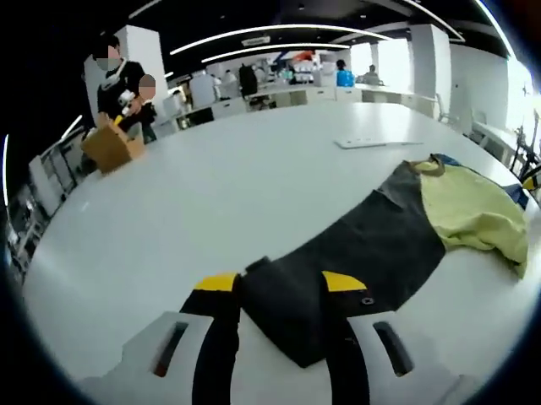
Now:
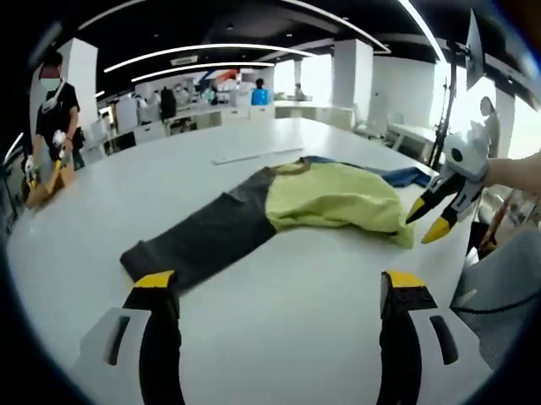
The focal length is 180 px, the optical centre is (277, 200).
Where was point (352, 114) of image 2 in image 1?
[435, 105]
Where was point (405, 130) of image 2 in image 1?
[489, 131]
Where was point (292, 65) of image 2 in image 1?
[368, 48]
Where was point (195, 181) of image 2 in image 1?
[324, 167]
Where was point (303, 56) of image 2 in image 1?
[378, 39]
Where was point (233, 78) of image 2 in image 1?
[309, 59]
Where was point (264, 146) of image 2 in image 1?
[384, 133]
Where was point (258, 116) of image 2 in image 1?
[344, 98]
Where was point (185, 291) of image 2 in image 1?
hidden
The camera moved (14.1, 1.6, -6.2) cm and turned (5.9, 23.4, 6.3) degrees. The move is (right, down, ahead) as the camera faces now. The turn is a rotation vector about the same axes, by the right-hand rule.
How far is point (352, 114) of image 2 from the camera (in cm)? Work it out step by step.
In image 1: (435, 105)
Lens distortion: too large to triangulate
Estimated depth ≈ 296.4 cm
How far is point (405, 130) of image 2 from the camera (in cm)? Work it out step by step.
In image 1: (489, 131)
Lens distortion: too large to triangulate
Estimated depth ≈ 163.0 cm
